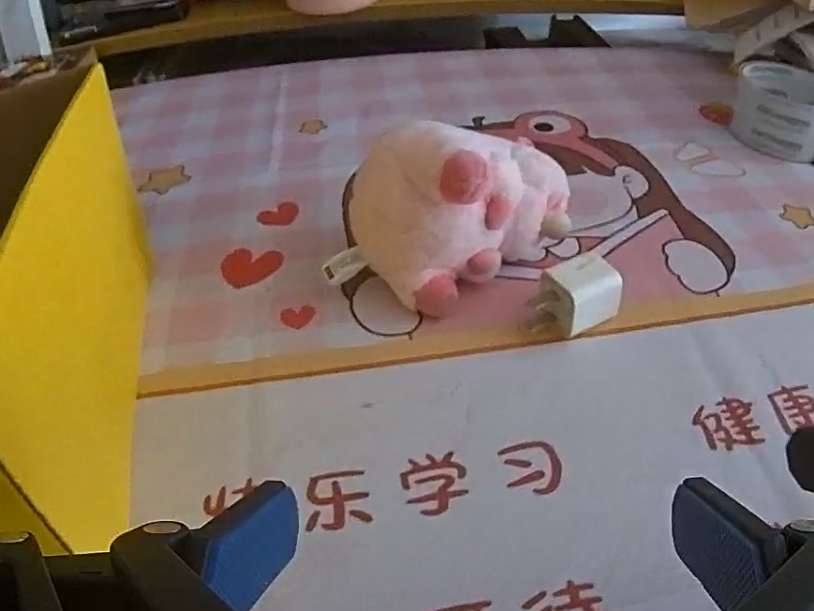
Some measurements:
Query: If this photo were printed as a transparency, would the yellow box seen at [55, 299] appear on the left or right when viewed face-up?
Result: Left.
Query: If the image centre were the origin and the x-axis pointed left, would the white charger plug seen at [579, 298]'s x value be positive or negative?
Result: Negative.
